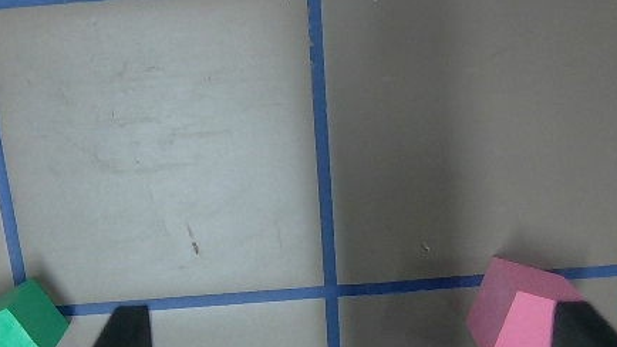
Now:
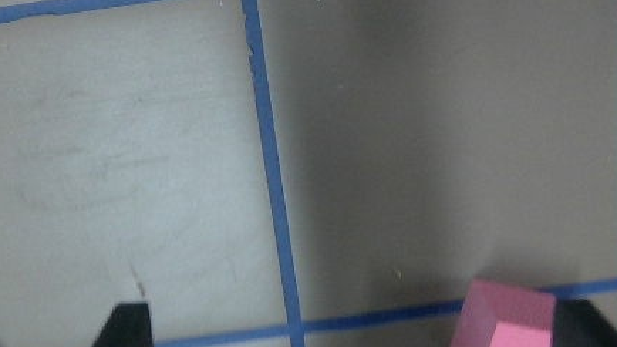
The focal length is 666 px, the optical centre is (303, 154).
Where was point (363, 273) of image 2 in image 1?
[394, 246]
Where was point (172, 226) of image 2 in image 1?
[228, 193]
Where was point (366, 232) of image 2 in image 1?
[399, 209]
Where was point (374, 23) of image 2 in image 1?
[422, 24]
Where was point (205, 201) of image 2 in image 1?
[259, 172]
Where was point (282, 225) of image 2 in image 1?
[325, 198]
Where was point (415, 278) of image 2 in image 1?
[440, 253]
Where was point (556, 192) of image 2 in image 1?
[570, 184]
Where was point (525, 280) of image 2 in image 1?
[537, 261]
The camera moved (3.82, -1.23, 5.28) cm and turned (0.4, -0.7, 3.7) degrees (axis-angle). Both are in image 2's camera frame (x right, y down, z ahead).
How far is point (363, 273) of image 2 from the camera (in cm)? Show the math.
Match in image 1: (394, 246)
Lens distortion: small
Without the rotation = (394, 246) rotated by (-0.4, 0.7, -3.7) degrees = (408, 245)
Shift in x = 408 - 363 = 45 px
Pixels from centre = 408 - 303 = 105 px
Depth = (focal length × move right - pixels from centre × move ahead) / shift = (666 × 3.82 - 105 × 5.28) / 45 = (2544.12 - 554.4) / 45 = 1989.72 / 45 = 44.2 cm
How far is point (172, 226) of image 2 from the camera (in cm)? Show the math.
Match in image 1: (228, 193)
Lens distortion: small
Without the rotation = (228, 193) rotated by (-0.4, 0.7, -3.7) degrees = (239, 202)
Shift in x = 239 - 172 = 67 px
Pixels from centre = 239 - 303 = -64 px
Depth = (focal length × move right - pixels from centre × move ahead) / shift = (666 × 3.82 - (-64) × 5.28) / 67 = (2544.12 - (-337.92)) / 67 = 2882.04 / 67 = 43.0 cm
